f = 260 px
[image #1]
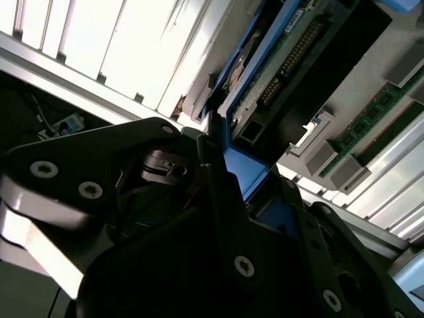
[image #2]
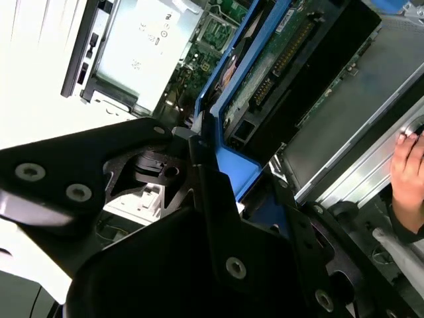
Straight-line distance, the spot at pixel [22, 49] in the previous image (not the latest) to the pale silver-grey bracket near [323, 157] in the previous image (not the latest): 0.31 metres.
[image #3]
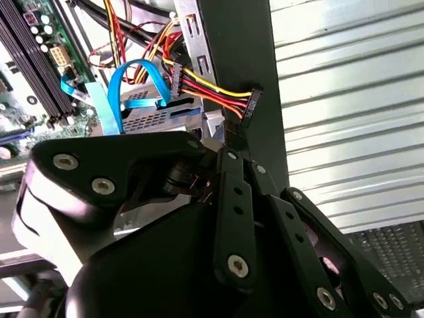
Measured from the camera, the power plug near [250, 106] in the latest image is 0.15 metres away.
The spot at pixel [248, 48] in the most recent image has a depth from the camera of 0.15 metres.
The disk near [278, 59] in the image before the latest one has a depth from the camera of 0.12 metres.
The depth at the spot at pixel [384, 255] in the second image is 1.85 metres.
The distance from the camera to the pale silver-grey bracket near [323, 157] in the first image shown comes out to 0.27 metres.
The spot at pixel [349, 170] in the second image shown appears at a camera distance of 0.57 metres.
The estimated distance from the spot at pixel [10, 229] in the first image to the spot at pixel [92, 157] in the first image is 0.03 metres.
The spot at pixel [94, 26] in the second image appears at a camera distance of 0.26 metres.
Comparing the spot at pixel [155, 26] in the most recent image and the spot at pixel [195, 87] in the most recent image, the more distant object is the spot at pixel [155, 26] in the most recent image.
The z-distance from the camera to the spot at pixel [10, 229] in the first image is 0.07 metres.
